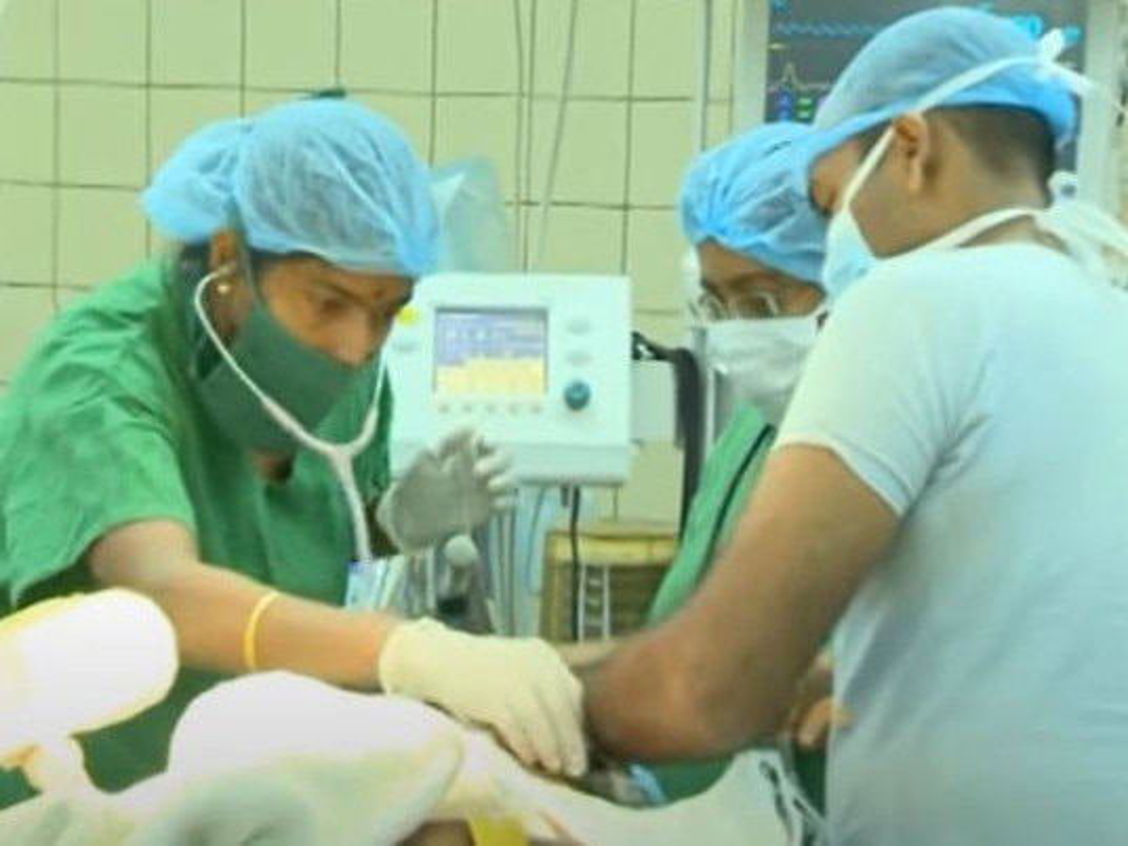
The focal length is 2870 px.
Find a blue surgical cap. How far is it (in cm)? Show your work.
Location: (304, 188)
Edges: (158, 171), (432, 203)
Size in pixels = √((432 − 158)² + (203 − 171)²) = 276 px
True size ≈ 28.2 cm
Depth = focal length × true size / size in pixels = 2870 × 28.2 / 276 = 293.2 cm
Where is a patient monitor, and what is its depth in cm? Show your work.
Location: (518, 371)
Edges: (388, 344), (630, 396)
Size in pixels = √((630 − 388)² + (396 − 344)²) = 248 px
True size ≈ 33.2 cm
Depth = focal length × true size / size in pixels = 2870 × 33.2 / 248 = 384.2 cm
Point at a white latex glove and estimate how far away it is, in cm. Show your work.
Location: (493, 689)
Edges: (388, 636), (583, 735)
Size in pixels = √((583 − 388)² + (735 − 636)²) = 219 px
True size ≈ 18.6 cm
Depth = focal length × true size / size in pixels = 2870 × 18.6 / 219 = 243.8 cm
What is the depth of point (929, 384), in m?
2.362
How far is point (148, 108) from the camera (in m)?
4.769
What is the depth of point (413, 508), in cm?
324.6
